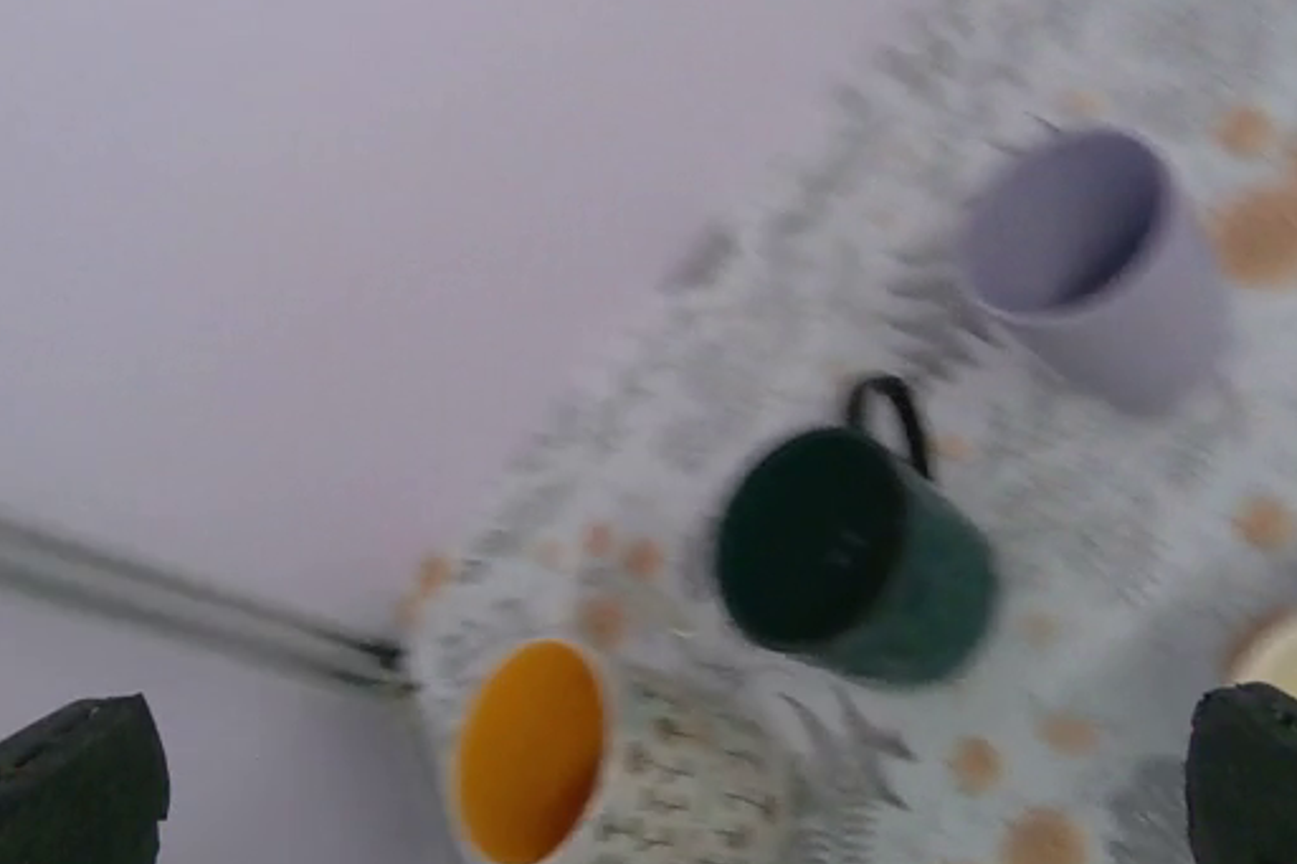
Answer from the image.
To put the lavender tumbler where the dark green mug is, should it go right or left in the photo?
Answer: Left.
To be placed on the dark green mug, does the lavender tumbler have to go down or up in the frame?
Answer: Down.
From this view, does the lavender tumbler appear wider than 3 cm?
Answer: Yep.
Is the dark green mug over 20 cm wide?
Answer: Nope.
